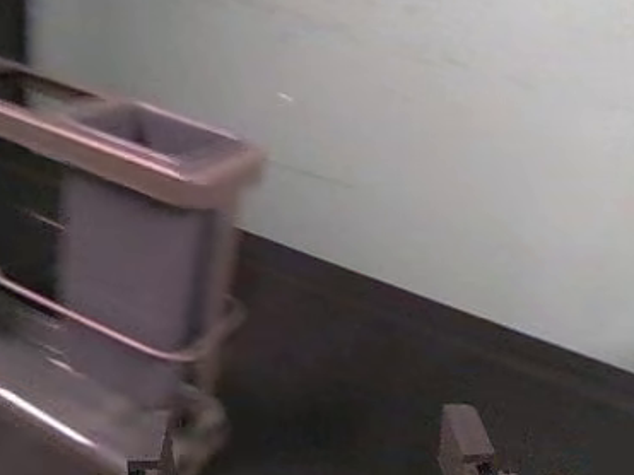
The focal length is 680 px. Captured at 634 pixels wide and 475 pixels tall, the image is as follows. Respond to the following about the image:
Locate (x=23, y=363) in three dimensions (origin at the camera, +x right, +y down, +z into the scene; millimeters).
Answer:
(-163, 70, 366)

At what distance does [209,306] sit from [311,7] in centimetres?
57.6

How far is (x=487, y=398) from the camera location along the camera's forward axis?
444mm

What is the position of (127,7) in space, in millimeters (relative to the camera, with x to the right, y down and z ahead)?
(-255, -309, 866)

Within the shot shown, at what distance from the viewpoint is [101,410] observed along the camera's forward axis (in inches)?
13.70

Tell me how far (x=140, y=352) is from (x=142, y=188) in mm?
81

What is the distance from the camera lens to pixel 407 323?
0.499m

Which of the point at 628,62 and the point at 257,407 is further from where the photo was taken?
the point at 628,62

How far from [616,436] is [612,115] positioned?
39.7 cm

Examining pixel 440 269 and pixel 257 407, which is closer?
pixel 257 407

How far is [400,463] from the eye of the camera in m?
0.384

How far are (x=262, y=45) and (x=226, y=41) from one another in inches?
1.99

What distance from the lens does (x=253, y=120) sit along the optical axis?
0.864 m

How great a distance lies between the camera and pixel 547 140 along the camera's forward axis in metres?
0.752

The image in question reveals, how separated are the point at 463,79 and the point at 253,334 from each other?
1.432 feet

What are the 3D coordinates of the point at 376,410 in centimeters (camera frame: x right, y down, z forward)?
(3.5, 10.3, 41.5)

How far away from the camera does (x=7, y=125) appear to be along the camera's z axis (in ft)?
0.875

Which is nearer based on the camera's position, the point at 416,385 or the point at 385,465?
the point at 385,465

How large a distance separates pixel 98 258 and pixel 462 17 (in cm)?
57.1

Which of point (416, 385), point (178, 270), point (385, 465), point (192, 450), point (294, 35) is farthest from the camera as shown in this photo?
point (294, 35)

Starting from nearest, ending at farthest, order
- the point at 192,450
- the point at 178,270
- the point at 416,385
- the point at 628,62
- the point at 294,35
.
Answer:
1. the point at 178,270
2. the point at 192,450
3. the point at 416,385
4. the point at 628,62
5. the point at 294,35

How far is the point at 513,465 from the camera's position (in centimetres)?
40.2

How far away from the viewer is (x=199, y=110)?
885 millimetres
